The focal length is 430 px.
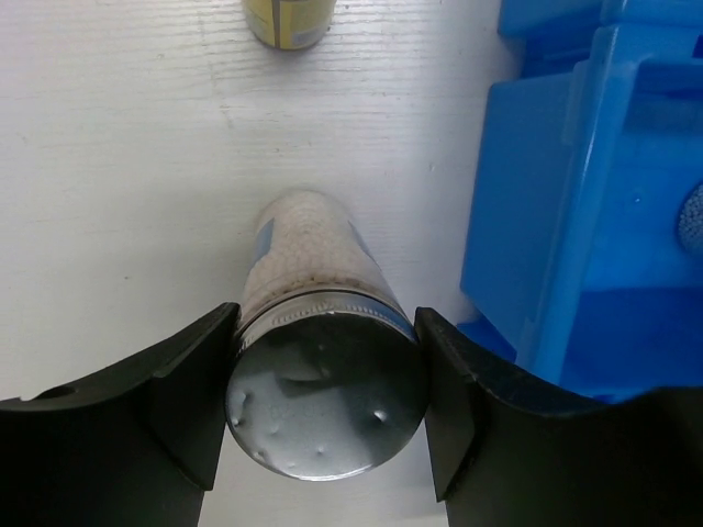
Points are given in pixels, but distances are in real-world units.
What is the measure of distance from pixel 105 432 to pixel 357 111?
213 mm

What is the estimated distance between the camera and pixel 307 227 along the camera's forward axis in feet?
0.58

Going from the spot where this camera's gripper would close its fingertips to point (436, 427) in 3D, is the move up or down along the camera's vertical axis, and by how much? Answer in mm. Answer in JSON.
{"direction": "down", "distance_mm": 23}

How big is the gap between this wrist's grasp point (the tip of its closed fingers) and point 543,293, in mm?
90

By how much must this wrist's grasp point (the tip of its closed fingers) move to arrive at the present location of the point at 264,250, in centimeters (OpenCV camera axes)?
(-2.6, -2.3, 1.9)

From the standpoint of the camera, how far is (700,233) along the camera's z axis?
0.27 m

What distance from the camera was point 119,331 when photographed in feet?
0.87

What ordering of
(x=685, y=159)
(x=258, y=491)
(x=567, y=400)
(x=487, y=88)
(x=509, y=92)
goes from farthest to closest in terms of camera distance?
(x=258, y=491) > (x=685, y=159) > (x=487, y=88) > (x=509, y=92) > (x=567, y=400)

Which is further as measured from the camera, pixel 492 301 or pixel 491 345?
pixel 491 345

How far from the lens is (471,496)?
8.3 centimetres

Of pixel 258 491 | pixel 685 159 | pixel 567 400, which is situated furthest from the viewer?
pixel 258 491

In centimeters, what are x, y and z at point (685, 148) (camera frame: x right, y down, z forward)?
(21.8, -7.6, 27.2)

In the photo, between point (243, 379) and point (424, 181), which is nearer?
point (243, 379)

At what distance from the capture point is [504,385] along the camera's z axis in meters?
0.08

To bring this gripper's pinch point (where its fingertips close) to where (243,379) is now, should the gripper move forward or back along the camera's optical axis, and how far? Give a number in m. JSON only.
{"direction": "back", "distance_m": 0.042}

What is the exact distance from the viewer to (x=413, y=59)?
23.4 centimetres

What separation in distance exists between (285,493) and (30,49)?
325mm

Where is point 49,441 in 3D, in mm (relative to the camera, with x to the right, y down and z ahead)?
(-36, 21, 52)

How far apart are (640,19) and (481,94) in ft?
0.37

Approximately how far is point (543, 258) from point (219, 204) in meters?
0.17

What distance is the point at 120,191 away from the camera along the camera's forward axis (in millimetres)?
237

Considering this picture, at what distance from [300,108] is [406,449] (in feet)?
0.85

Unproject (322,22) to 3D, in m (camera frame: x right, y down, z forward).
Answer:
(-0.009, -0.101, 0.177)

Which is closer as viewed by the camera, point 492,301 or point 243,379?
point 243,379

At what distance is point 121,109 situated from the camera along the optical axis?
223 millimetres

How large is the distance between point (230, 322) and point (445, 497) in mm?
75

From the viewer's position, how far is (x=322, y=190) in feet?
0.83
